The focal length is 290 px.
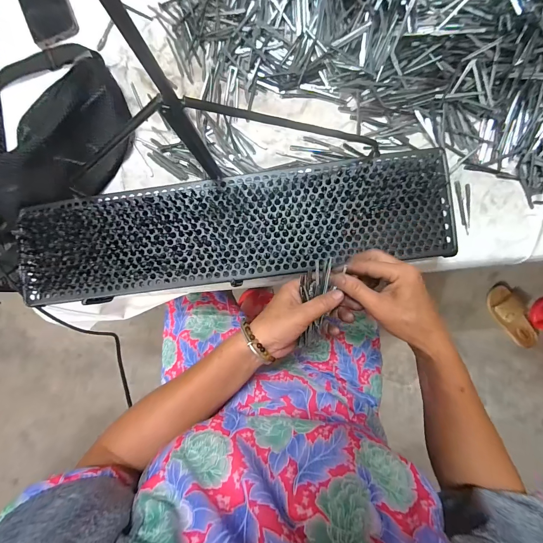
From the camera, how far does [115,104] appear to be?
1.476 ft

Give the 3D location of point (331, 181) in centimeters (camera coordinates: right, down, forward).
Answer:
(7.9, -11.9, 38.5)

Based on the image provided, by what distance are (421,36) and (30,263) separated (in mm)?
638

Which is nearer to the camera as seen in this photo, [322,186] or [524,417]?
[322,186]

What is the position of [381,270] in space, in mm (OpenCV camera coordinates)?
(121, -1, 320)

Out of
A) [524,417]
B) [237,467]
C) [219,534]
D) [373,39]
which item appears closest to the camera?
[219,534]

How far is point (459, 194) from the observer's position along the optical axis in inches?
17.60

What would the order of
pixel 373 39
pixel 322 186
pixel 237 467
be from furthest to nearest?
pixel 373 39, pixel 322 186, pixel 237 467

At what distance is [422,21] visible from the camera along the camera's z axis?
406mm

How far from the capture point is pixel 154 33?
0.49m

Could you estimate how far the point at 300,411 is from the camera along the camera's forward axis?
35.6cm

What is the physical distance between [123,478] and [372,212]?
40.1cm

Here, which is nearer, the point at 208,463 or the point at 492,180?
the point at 208,463

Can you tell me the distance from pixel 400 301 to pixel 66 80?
52.5cm

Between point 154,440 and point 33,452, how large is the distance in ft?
4.08

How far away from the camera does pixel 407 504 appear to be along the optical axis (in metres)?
0.25

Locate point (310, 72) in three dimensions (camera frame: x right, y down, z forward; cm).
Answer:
(6.2, -31.1, 45.5)

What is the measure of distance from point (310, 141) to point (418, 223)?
208mm

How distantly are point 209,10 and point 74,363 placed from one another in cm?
118.8

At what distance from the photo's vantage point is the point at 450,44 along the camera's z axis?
41.8 centimetres

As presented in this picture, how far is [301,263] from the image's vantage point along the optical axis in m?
0.39

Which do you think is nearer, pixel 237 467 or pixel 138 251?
pixel 237 467

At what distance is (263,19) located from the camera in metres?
0.46
